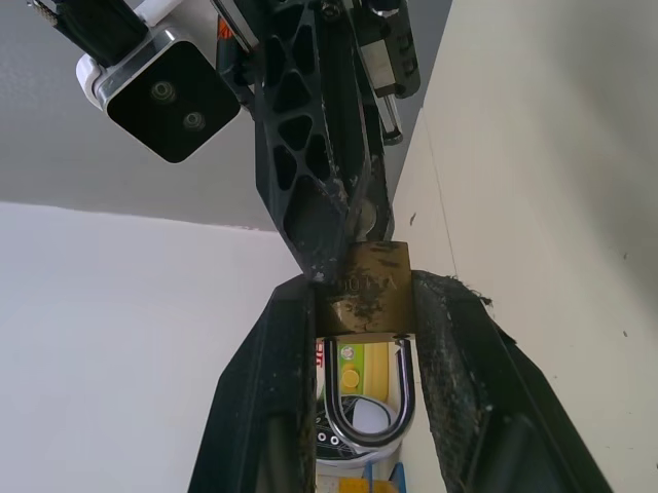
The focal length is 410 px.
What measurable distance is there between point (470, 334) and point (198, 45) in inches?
5.40

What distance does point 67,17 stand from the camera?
0.127 metres

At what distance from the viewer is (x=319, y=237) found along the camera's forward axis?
0.324 ft

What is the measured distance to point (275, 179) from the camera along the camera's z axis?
99 mm

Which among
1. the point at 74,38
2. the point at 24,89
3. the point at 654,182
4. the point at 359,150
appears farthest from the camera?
the point at 24,89

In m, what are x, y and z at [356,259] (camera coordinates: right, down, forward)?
(0.007, 0.003, 0.097)

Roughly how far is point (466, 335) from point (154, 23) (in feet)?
0.481

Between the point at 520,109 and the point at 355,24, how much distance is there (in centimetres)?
20.7

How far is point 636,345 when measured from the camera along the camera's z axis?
166 millimetres

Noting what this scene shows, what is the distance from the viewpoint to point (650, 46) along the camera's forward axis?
176 millimetres

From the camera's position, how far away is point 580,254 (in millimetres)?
207

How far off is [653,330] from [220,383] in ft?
0.571

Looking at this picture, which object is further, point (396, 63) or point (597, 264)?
point (597, 264)

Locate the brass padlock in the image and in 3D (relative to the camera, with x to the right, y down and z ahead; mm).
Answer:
(362, 291), at (8, 10, 95)

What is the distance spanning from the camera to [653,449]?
0.153m

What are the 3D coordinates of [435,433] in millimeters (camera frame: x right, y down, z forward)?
(21, 36, 79)

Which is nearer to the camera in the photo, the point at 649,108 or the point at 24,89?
the point at 649,108

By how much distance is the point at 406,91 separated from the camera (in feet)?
0.501
